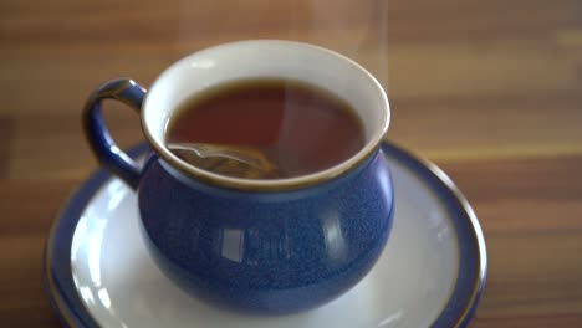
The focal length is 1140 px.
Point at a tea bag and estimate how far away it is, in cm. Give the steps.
Location: (228, 159)
Edge pixels: (168, 147), (279, 169)
Span in pixels = sqrt((279 - 168)**2 + (169 - 147)**2) = 113 px
Actual span ~ 4.0 cm
Distance from the camera = focal length * actual span / span in pixels = 1140 * 4.0 / 113 = 40.4 cm
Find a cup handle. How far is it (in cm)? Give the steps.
Location: (102, 132)
Edge pixels: (110, 81), (117, 175)
Span in pixels = sqrt((117 - 110)**2 + (175 - 81)**2) = 94 px
Actual span ~ 3.4 cm
Distance from the camera = focal length * actual span / span in pixels = 1140 * 3.4 / 94 = 41.2 cm
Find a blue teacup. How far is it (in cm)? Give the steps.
Location: (250, 213)
Edge pixels: (96, 91), (374, 260)
Span in pixels = sqrt((374 - 96)**2 + (260 - 91)**2) = 325 px
Actual span ~ 10.6 cm
Distance from the camera = focal length * actual span / span in pixels = 1140 * 10.6 / 325 = 37.2 cm
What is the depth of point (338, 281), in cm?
37.6
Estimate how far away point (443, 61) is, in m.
0.55
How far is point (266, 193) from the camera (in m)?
0.36
